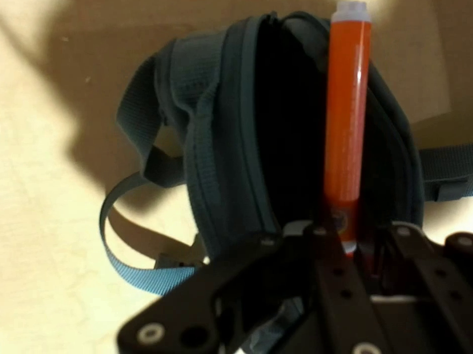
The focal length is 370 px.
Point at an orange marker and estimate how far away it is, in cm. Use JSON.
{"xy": [350, 27], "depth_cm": 13.6}
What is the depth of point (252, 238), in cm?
12.2
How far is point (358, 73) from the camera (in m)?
0.141
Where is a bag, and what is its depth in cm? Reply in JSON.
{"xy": [230, 85], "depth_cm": 15.8}
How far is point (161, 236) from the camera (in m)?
0.315
